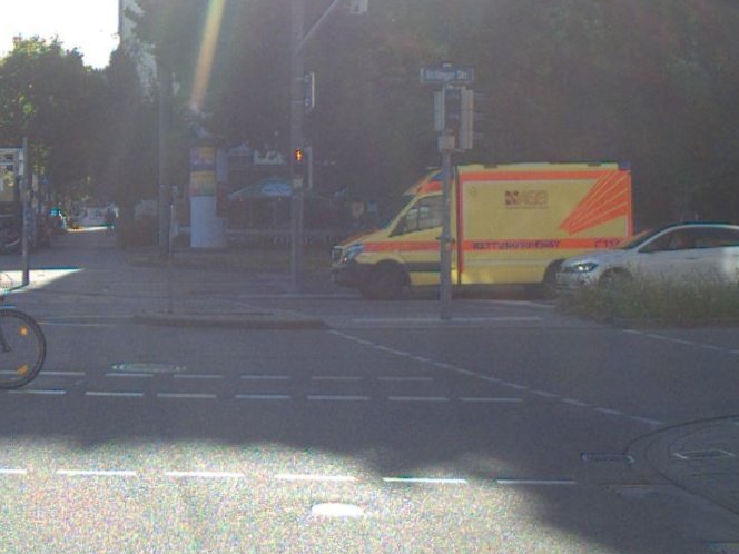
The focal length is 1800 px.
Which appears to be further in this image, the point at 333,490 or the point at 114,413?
the point at 114,413

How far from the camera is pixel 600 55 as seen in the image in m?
43.3

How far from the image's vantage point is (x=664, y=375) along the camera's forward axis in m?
18.9

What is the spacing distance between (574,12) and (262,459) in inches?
1239

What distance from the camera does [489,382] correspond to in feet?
59.0

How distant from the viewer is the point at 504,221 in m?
38.0

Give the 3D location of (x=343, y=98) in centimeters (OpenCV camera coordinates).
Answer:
(-66, -426, 4503)

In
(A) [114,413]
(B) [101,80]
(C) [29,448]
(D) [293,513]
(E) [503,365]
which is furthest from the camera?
(B) [101,80]

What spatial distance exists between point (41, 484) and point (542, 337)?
13.2m

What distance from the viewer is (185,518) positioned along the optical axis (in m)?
9.67

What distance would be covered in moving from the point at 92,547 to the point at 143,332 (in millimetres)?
14672

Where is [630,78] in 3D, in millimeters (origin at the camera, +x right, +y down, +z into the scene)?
(6252, -4585, 44355)

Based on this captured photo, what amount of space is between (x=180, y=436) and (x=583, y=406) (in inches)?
171

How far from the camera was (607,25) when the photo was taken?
43251 millimetres

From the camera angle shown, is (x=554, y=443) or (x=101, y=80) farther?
(x=101, y=80)

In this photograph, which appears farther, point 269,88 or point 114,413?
point 269,88

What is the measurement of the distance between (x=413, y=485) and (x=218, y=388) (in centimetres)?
592

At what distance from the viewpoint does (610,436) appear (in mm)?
14016

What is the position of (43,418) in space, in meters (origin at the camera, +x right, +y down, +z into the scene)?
(-2.56, 1.07, 14.01)

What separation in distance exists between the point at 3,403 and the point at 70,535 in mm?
6506

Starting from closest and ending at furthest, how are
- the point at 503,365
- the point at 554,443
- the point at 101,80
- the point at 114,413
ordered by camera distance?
1. the point at 554,443
2. the point at 114,413
3. the point at 503,365
4. the point at 101,80

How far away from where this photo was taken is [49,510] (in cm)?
970

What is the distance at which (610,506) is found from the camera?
10621 mm
